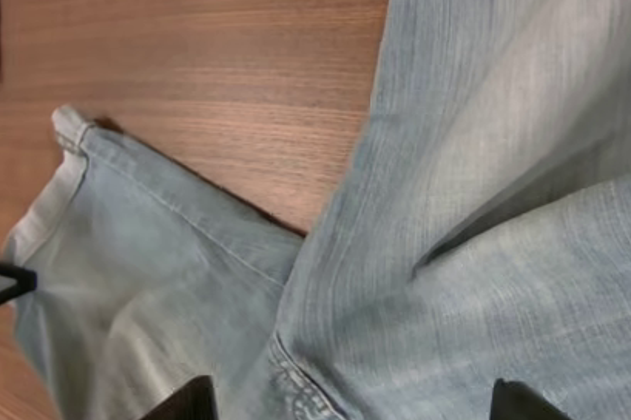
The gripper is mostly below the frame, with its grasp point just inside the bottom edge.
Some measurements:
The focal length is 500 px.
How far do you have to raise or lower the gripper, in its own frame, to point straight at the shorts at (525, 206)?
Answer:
30 mm down
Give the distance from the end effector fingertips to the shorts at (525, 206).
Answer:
189 mm
